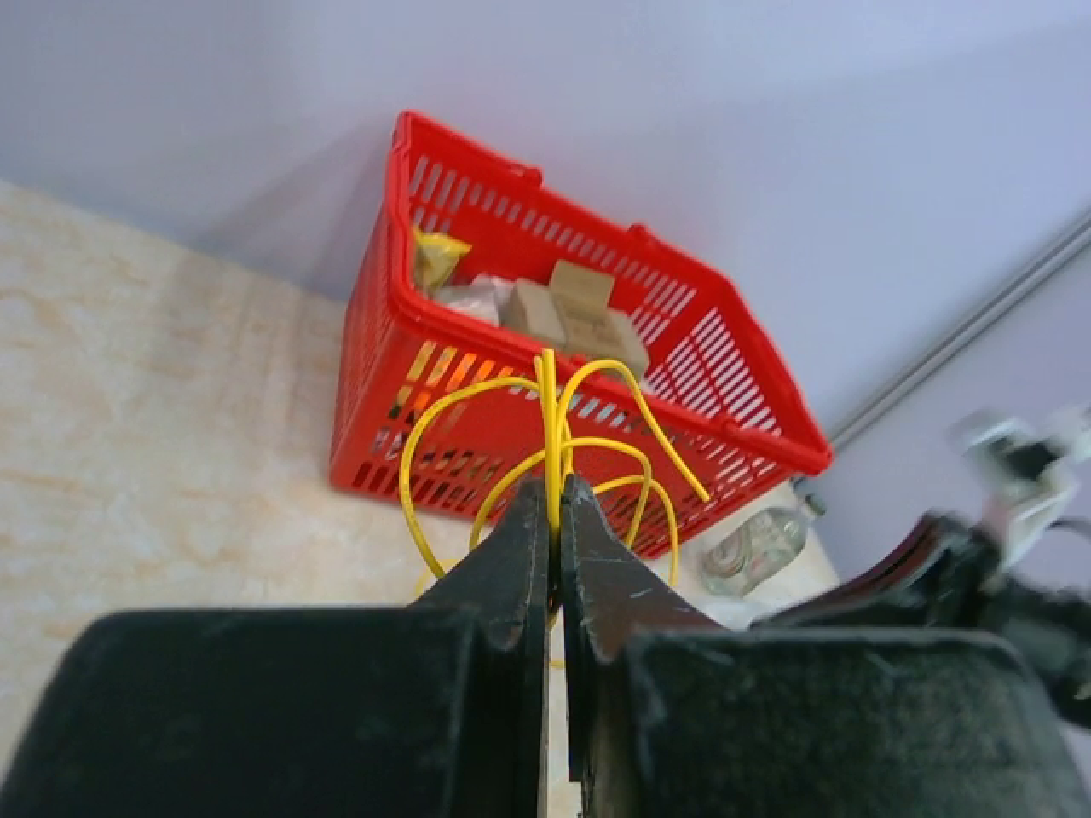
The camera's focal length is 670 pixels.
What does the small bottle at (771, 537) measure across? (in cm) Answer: about 6.1 centimetres
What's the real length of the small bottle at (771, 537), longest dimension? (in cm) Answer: about 14.7 centimetres
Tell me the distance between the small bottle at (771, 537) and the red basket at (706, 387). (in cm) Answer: about 18.7 centimetres
